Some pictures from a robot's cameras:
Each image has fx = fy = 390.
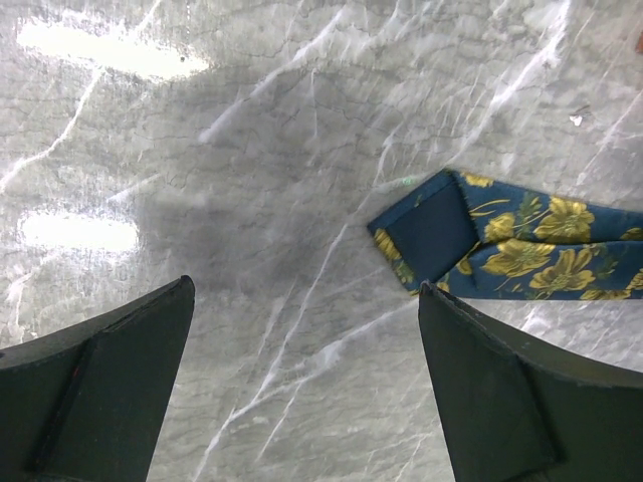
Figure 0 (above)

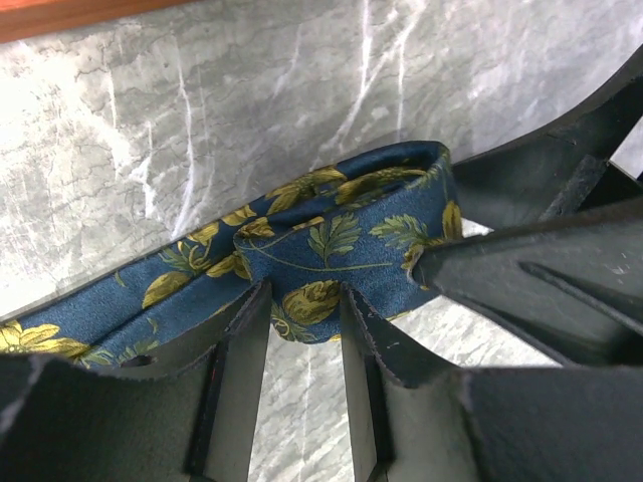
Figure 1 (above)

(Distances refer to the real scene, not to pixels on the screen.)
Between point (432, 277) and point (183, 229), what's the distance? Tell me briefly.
I'd say 9.8 cm.
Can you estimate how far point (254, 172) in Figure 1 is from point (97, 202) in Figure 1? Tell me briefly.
They're about 5.9 cm apart.
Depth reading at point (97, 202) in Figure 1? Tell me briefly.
The depth is 14.0 cm.
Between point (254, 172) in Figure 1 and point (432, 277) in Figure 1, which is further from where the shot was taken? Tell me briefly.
Point (254, 172) in Figure 1 is further away.
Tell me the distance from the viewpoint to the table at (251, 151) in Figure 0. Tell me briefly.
Estimated at 17.3 cm.
